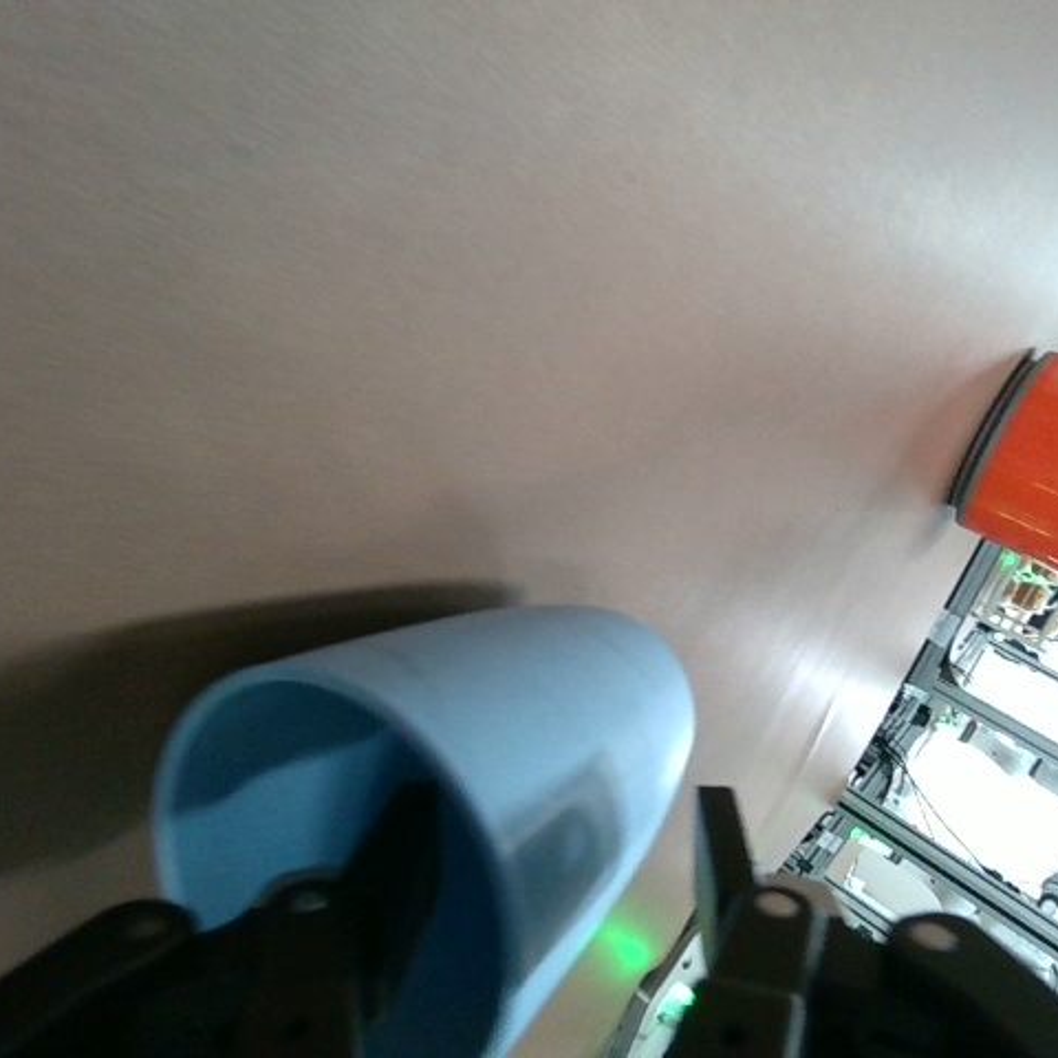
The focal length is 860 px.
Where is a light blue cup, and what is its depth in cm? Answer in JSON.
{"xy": [547, 715], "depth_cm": 14.6}
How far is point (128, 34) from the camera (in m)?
0.095
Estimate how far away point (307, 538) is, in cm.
15.3
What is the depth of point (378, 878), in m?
0.128
